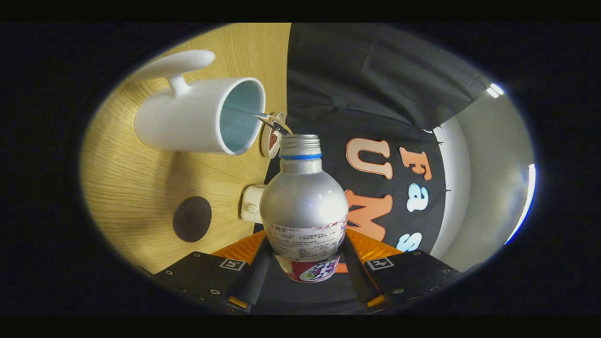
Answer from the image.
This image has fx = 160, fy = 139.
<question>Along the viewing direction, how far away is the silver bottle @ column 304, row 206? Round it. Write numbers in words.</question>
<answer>four inches</answer>
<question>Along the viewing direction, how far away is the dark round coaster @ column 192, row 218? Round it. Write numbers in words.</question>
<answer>eight inches</answer>
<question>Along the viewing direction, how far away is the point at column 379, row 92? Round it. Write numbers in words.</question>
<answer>twenty-seven inches</answer>
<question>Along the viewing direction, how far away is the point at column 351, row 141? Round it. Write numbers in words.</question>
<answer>thirty-four inches</answer>
